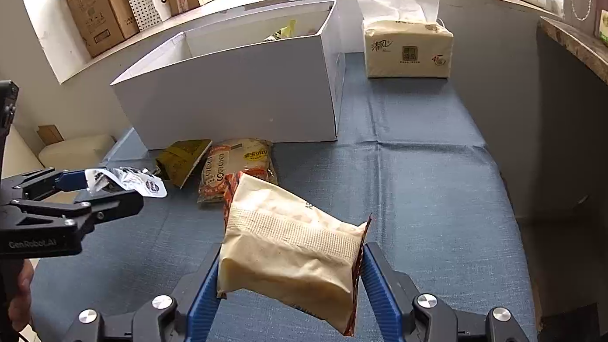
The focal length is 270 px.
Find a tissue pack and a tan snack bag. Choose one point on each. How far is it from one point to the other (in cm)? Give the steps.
Tissue pack: at (407, 48), depth ≈ 32.8 cm
Tan snack bag: at (289, 249), depth ≈ 10.7 cm
Offset in the image plane ≈ 27.4 cm
Depth offset = 32.8 − 10.7 = 22.1 cm
Total distance = √(offset in the image plane² + depth offset²) = √(27.4² + 22.1²) = 35.2 cm
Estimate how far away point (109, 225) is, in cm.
27.4
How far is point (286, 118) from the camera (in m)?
0.281
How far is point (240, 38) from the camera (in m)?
0.415
